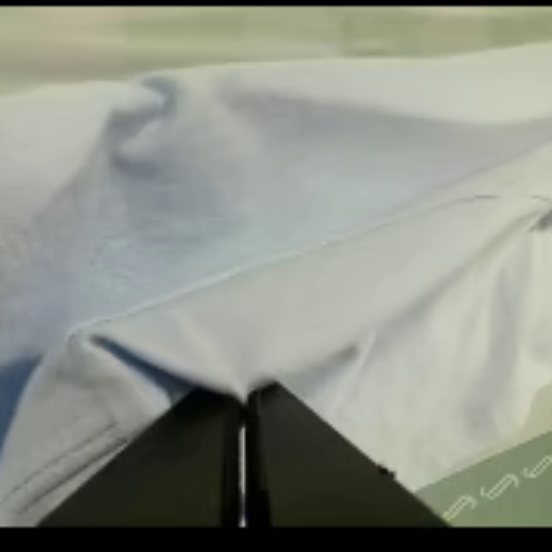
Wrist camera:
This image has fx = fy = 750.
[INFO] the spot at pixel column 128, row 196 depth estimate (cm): 21.0
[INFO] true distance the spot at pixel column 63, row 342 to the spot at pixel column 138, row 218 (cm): 4.1
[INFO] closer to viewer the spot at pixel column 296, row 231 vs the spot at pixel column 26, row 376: spot at pixel column 26, row 376
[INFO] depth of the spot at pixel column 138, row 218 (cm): 21.4
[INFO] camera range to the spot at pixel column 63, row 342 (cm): 20.0
